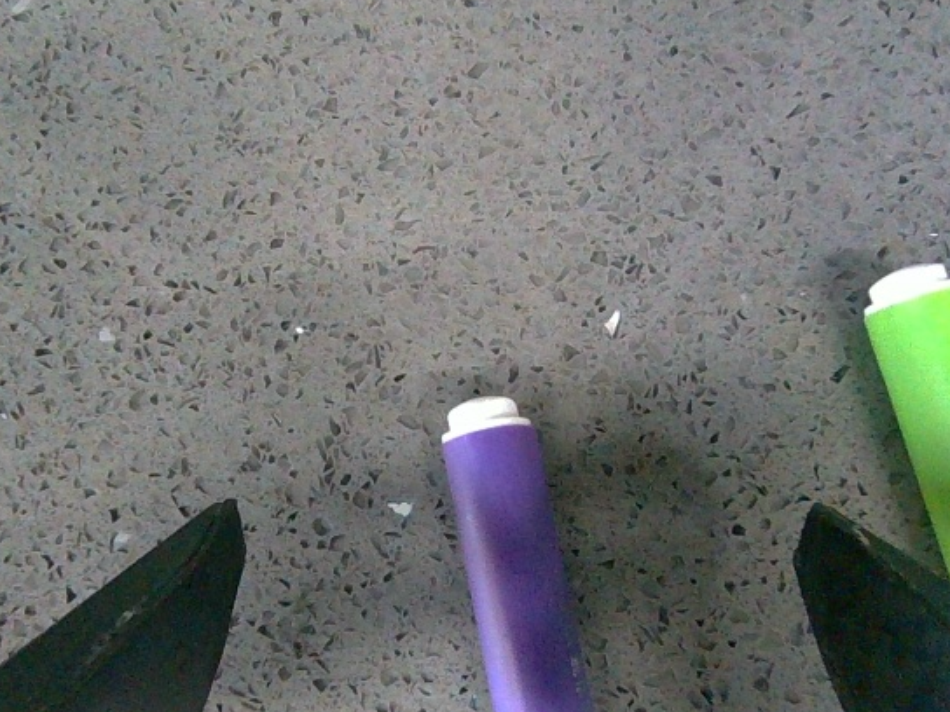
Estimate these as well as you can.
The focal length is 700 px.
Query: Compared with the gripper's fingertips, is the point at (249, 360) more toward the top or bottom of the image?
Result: top
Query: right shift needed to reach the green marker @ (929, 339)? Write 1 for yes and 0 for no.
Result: 1
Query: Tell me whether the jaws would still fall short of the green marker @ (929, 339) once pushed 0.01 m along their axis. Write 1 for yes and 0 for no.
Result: 1
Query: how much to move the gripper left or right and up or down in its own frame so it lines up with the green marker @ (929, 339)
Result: right by 0.068 m, then up by 0.020 m
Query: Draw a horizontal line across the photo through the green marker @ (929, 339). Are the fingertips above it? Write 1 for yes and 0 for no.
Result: 0
